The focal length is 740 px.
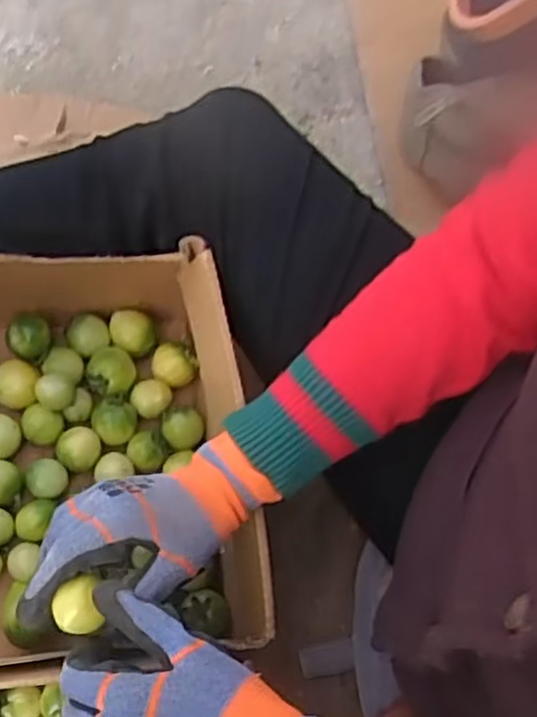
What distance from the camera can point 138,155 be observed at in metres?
0.564

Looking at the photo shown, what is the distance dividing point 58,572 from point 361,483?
10.31 inches

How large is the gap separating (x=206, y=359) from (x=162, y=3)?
488 millimetres

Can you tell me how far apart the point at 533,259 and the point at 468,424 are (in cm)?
9.6

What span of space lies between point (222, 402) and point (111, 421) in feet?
0.297

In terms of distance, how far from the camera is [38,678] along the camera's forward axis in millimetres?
389

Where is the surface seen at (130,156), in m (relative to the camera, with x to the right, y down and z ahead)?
(-0.103, -0.135, 0.567)

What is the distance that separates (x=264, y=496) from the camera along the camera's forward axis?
0.449m

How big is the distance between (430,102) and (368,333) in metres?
0.360

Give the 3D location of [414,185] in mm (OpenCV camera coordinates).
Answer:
(130, -151, 814)

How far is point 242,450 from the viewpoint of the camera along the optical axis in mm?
448

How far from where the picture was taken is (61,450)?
0.537 meters

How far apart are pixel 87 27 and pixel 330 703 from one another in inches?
27.84

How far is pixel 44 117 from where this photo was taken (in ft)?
2.272

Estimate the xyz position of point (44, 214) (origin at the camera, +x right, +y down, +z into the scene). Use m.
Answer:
(-0.164, -0.099, 0.556)

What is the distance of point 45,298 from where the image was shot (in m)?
0.561

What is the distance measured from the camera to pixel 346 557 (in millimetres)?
600

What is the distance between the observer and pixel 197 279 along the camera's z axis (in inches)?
21.25
